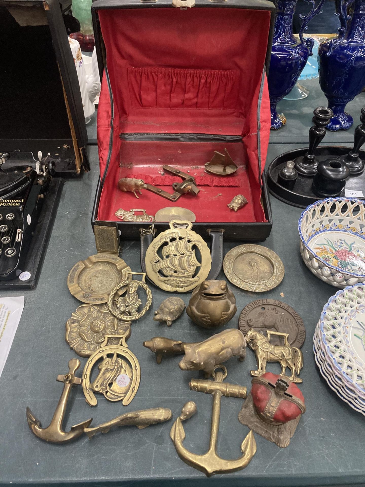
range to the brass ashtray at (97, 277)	0.743 m
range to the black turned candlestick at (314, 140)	0.890 m
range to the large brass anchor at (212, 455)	0.558 m
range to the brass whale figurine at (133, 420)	0.576 m
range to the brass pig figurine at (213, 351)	0.588 m
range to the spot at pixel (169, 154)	0.965 m
